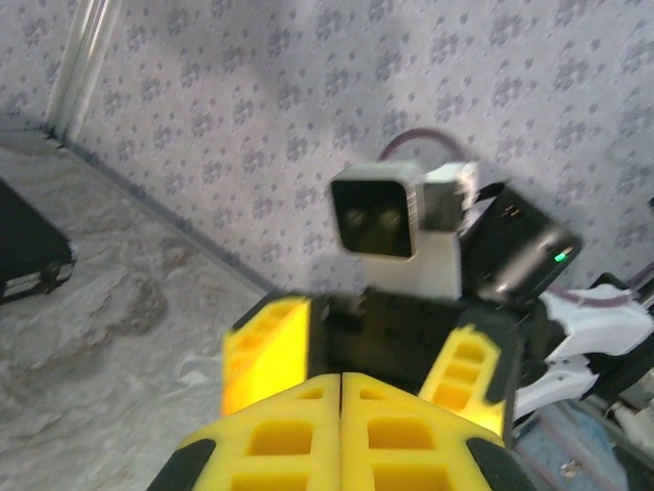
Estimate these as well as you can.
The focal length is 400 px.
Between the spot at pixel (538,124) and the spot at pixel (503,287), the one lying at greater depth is the spot at pixel (538,124).
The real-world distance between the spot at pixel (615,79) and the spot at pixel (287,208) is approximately 526 mm.
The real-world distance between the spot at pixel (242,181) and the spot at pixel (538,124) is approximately 481 mm.
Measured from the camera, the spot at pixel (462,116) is 621 mm away.
